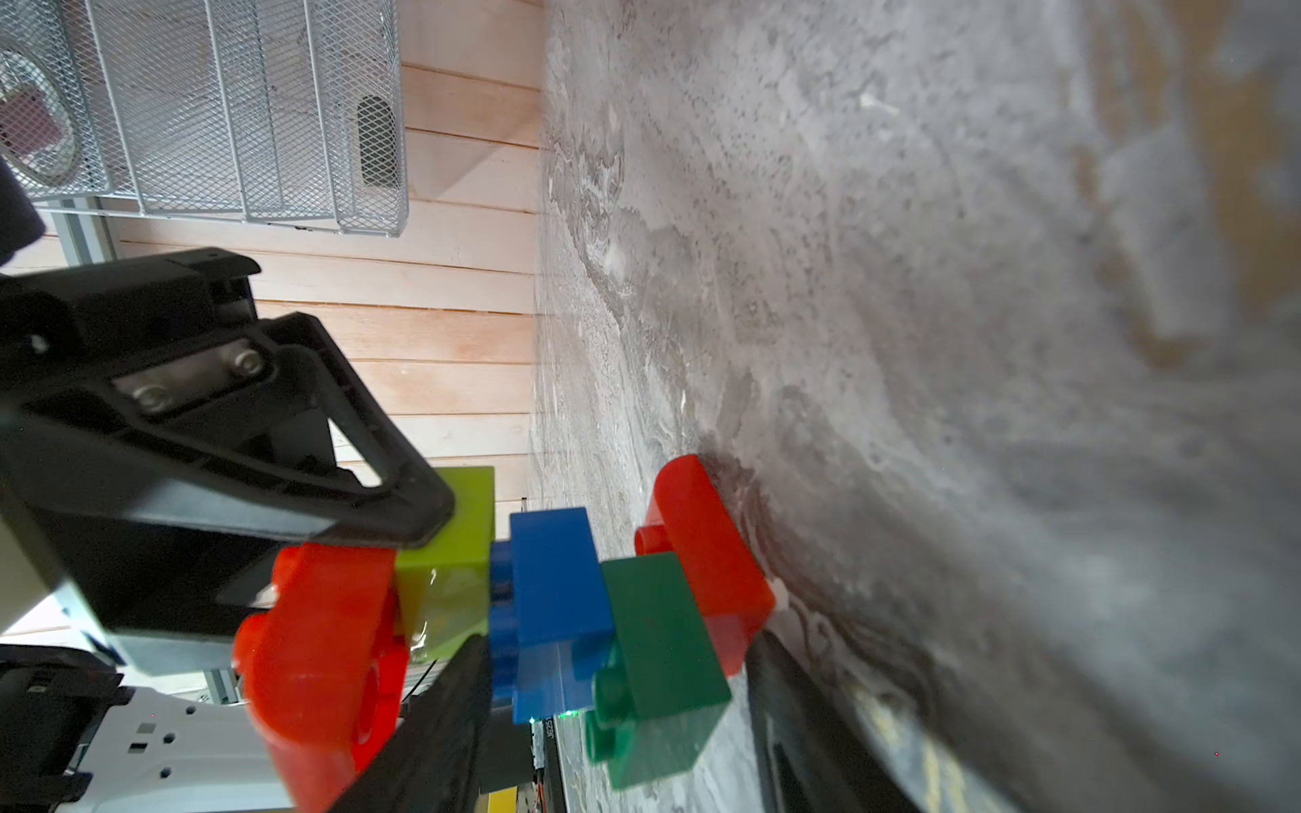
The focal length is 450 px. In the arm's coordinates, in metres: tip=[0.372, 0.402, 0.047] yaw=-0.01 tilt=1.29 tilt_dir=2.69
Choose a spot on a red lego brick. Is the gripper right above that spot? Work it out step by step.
Red lego brick: at (688, 523)
Where the gripper would land: (627, 660)
Error right in the picture ~ -0.015 m (as if seen from straight overhead; perspective puts the point's pixel right of the landing spot)
Error up in the picture ~ 0.021 m
Picture right, in the arm's axes = (cos(yaw), sin(yaw)) = (cos(-0.01), sin(-0.01)) = (1.000, -0.010)
Picture up, in the arm's axes = (-sin(yaw), cos(yaw)) = (0.010, 1.000)
Move = error right * picture right + error up * picture up = -0.015 * (1.000, -0.010) + 0.021 * (0.010, 1.000) = (-0.015, 0.021) m
Target = tip + move = (0.372, 0.402) + (-0.015, 0.021) = (0.357, 0.423) m
Distance to move = sqrt((-0.015)**2 + 0.021**2) = 0.026 m
Lined up (within 0.02 m)? 0.026 >= 0.02, so no
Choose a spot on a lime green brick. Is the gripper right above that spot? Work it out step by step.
Lime green brick: at (440, 574)
Where the gripper would land: (627, 660)
Error right in the picture ~ -0.011 m
Error up in the picture ~ 0.017 m
Picture right, in the arm's axes = (cos(yaw), sin(yaw)) = (cos(-0.01), sin(-0.01)) = (1.000, -0.010)
Picture up, in the arm's axes = (-sin(yaw), cos(yaw)) = (0.010, 1.000)
Move = error right * picture right + error up * picture up = -0.011 * (1.000, -0.010) + 0.017 * (0.010, 1.000) = (-0.011, 0.017) m
Target = tip + move = (0.372, 0.402) + (-0.011, 0.017) = (0.361, 0.419) m
Distance to move = sqrt((-0.011)**2 + 0.017**2) = 0.02025 m
Lined up (within 0.02 m)? 0.02025 >= 0.02, so no
